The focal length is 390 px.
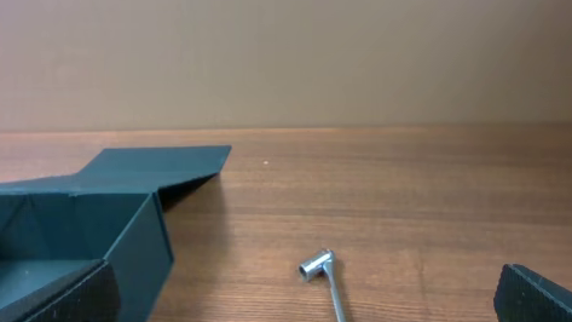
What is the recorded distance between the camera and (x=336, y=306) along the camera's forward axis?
1.043 ft

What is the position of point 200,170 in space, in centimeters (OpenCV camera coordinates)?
(-11.5, 1.2, 54.1)

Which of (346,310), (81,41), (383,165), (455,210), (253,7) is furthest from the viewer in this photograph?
(81,41)

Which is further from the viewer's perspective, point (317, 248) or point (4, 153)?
point (4, 153)

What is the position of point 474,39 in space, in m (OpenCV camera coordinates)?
(0.268, -0.172, 0.531)

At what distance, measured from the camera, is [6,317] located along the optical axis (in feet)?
0.225

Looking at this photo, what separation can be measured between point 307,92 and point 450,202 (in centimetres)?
27.6

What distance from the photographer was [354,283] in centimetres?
34.2

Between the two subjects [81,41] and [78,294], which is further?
[81,41]

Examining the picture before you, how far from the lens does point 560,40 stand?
1.695 feet

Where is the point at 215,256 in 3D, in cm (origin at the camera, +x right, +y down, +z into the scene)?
(-6.7, 9.1, 38.9)

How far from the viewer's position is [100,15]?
583mm

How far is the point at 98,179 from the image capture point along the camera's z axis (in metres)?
0.519

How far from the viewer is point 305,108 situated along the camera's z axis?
620 mm

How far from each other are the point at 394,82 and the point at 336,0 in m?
0.149

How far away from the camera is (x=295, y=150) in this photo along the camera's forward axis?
566mm

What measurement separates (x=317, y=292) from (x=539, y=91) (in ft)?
1.529

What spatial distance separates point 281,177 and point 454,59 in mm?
304

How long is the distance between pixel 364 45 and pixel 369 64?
3.0 centimetres

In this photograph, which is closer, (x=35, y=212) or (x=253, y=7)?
(x=35, y=212)

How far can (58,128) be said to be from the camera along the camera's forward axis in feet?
2.289

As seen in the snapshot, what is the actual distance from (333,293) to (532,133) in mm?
426

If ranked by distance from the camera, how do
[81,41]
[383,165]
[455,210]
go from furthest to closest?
[81,41]
[383,165]
[455,210]
